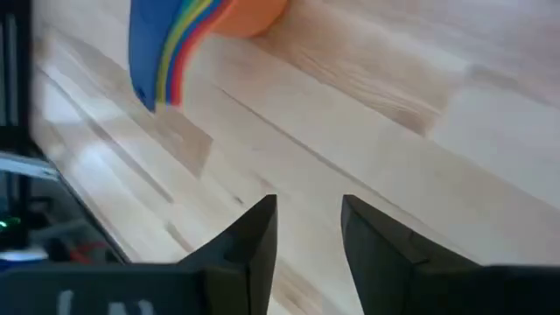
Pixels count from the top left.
nearer the camera, the point at <436, 249> or the point at <469, 46> - The point at <436, 249>
camera depth of the point at <60, 66> - 394 mm
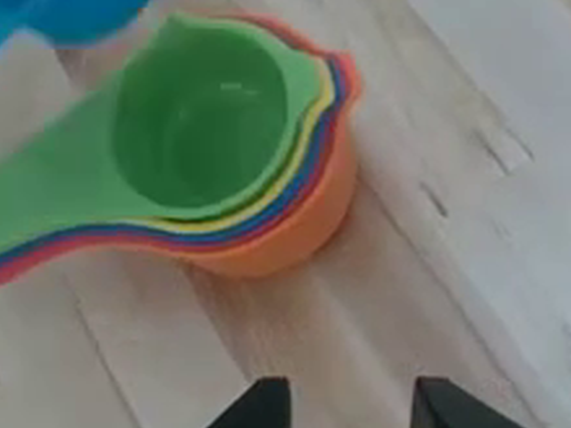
nearer the camera, the point at <486, 315> or the point at <297, 22> - The point at <486, 315>
camera depth of the point at <60, 188> - 279 mm
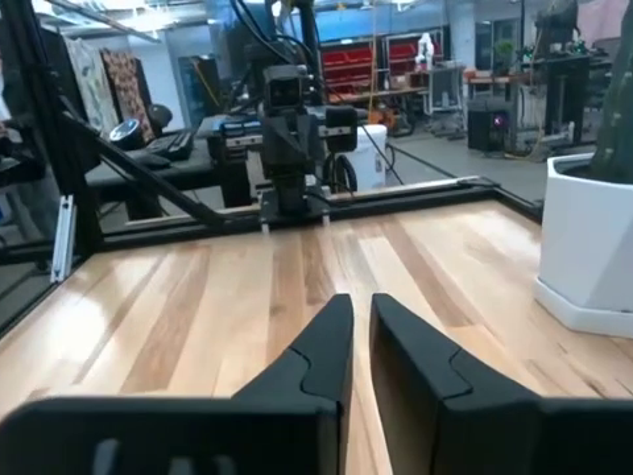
nearer the camera, the point at <563, 65> or the point at <524, 250> - The point at <524, 250>
camera depth of the point at <554, 96> - 4498 mm
